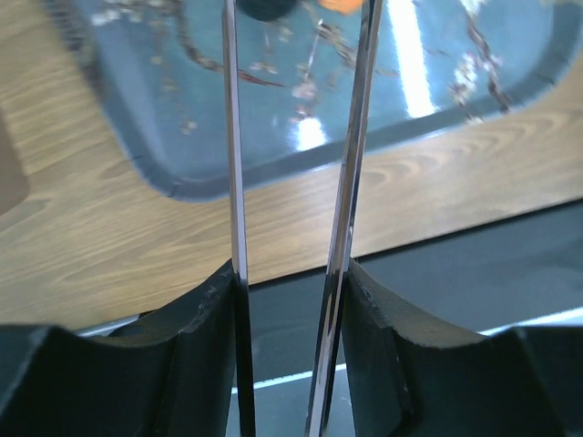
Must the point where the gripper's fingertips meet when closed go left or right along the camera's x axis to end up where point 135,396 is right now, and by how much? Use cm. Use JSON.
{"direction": "left", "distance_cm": 2.3}

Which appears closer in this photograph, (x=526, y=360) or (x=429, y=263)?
(x=526, y=360)

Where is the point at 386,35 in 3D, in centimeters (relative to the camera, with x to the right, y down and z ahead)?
(5.9, -11.9, 22.7)

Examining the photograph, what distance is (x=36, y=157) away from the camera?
266mm

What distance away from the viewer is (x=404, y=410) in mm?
63

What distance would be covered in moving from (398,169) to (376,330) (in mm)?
219

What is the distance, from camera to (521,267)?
0.320m

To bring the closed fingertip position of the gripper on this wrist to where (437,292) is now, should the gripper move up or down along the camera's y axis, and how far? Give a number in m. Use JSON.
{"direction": "down", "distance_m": 0.049}

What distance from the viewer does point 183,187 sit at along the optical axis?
0.885ft

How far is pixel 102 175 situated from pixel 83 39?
0.096 meters

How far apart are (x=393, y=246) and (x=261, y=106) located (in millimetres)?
161

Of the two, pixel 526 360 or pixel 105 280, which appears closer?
pixel 526 360

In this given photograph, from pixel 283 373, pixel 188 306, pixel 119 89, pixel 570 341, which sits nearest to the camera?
pixel 570 341

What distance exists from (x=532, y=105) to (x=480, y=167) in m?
0.055

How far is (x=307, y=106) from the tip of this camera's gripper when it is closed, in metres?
0.139

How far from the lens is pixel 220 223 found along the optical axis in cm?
29.7

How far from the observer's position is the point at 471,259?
12.45 inches

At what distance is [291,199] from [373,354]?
0.696ft

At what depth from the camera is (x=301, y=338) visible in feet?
1.165

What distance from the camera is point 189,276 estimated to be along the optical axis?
12.67 inches

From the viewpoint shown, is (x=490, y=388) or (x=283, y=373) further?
(x=283, y=373)

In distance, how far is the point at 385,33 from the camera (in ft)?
0.743

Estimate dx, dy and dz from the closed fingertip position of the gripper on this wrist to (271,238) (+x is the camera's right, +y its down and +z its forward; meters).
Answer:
(-0.018, -0.003, 0.154)

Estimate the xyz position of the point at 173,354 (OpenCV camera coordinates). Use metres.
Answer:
(-0.022, 0.024, 0.065)

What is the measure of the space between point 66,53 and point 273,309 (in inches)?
10.15

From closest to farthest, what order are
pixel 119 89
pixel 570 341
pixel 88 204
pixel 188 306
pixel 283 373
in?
pixel 570 341
pixel 188 306
pixel 119 89
pixel 88 204
pixel 283 373

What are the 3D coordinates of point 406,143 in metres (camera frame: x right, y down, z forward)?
(0.078, -0.054, 0.247)
